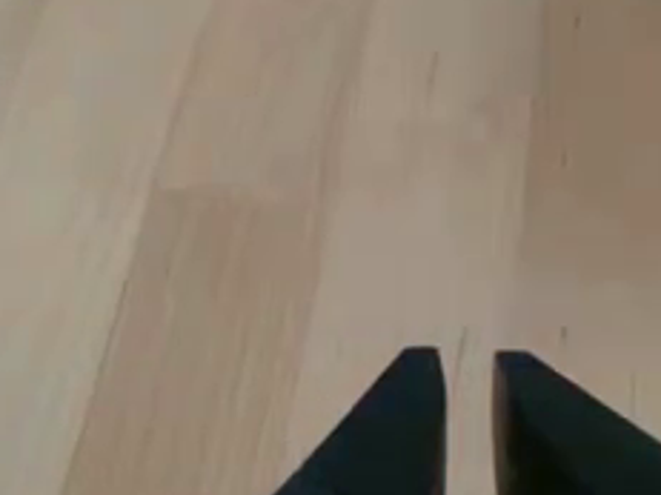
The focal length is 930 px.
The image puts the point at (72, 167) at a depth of 24 centimeters.
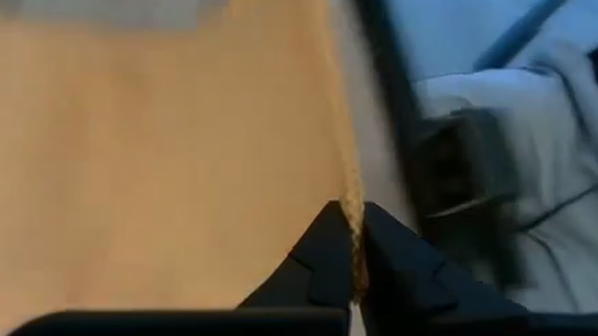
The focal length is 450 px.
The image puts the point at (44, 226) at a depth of 20 centimeters.
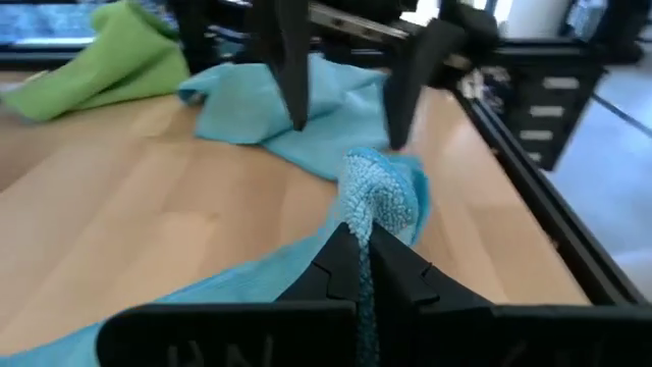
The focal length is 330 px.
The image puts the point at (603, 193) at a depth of 132 centimeters.
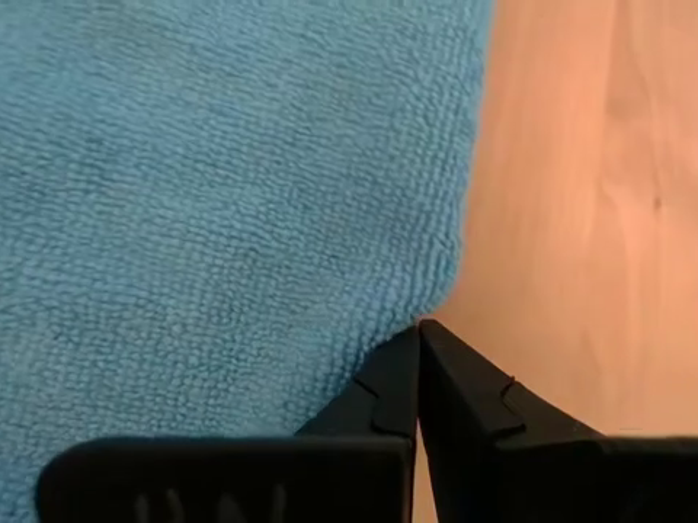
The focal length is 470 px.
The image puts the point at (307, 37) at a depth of 10 centimeters.
